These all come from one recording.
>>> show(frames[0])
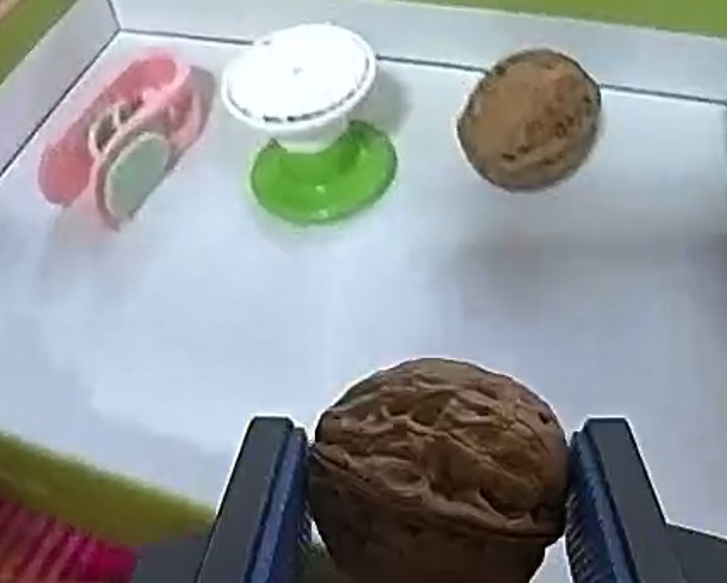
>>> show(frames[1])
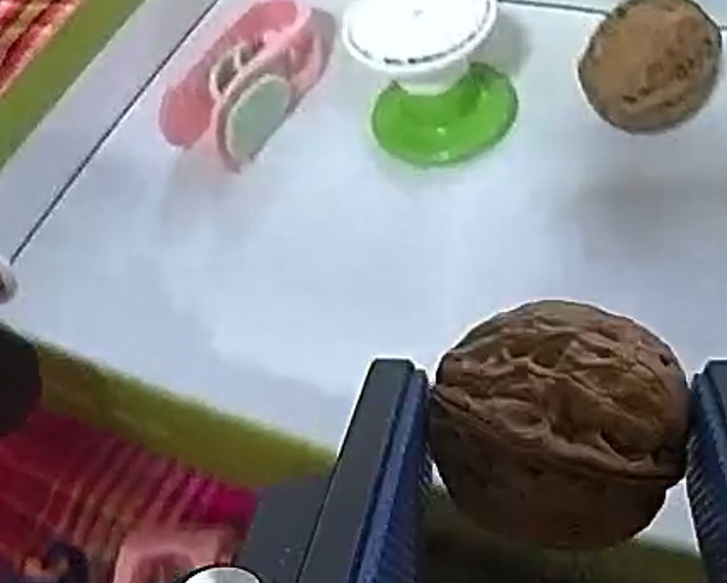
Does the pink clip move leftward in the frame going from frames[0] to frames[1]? no
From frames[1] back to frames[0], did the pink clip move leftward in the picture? yes
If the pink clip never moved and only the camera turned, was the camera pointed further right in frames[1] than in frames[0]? no
